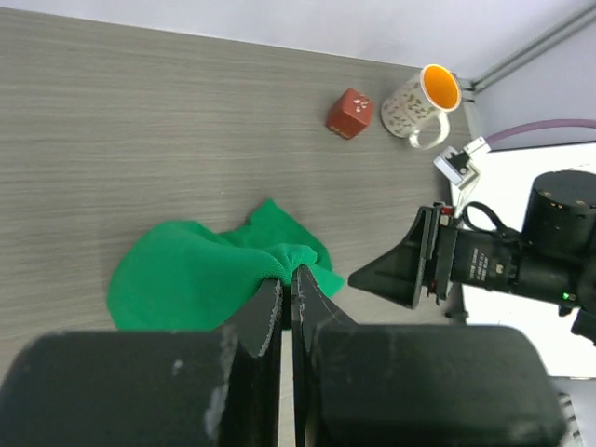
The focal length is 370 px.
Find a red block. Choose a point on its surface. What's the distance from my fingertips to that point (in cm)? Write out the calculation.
Where the fingertips would meet: at (290, 270), depth ≈ 14.9 cm
Red block: at (350, 114), depth ≈ 60.4 cm
Forward = object depth - fingertip depth = 60.4 - 14.9 = 45.5 cm
Right of the fingertips ≈ 8.9 cm
Down from the fingertips ≈ -20.2 cm
Total distance = √(forward² + right² + down²) = √(45.5² + 8.9² + (-20.2)²) = 50.6 cm
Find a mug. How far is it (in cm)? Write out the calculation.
Location: (431, 95)
Opposite edges: (404, 85), (448, 133)
Span in pixels = √((448 - 404)² + (133 - 85)²) = 65 px
Actual span ≈ 11.4 cm
Distance from the camera = focal length × actual span / span in pixels = 370 × 11.4 / 65 = 64.9 cm
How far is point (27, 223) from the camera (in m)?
0.438
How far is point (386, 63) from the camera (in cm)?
74.5
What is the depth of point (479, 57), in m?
0.788
